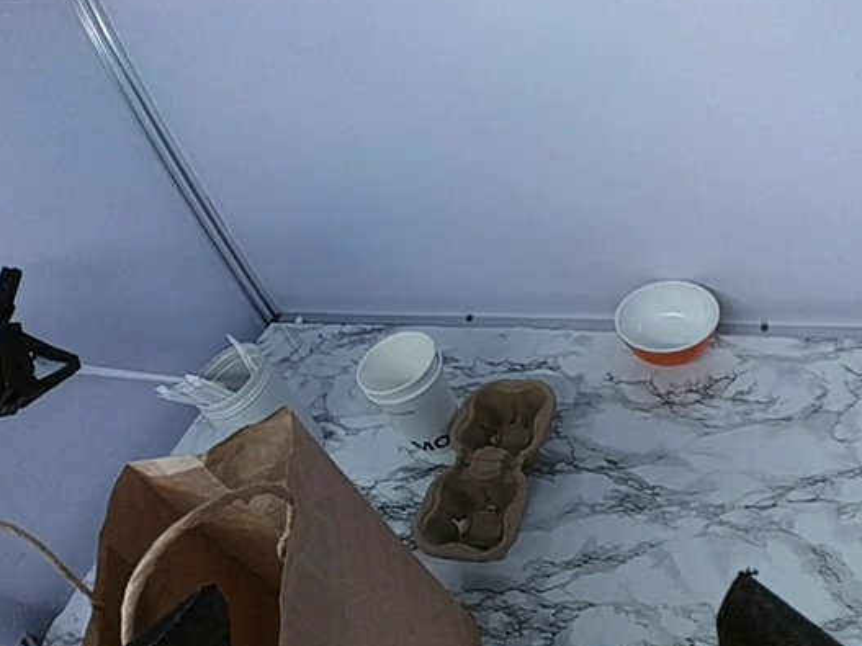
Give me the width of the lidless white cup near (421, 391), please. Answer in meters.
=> ~0.075 m
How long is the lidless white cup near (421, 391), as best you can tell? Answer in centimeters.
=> ~11.8 cm
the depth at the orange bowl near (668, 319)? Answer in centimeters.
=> ~62.4 cm
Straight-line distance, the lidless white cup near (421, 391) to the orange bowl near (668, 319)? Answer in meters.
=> ~0.294 m
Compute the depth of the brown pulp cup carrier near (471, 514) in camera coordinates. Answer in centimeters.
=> ~54.7 cm
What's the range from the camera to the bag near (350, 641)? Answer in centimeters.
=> ~21.6 cm
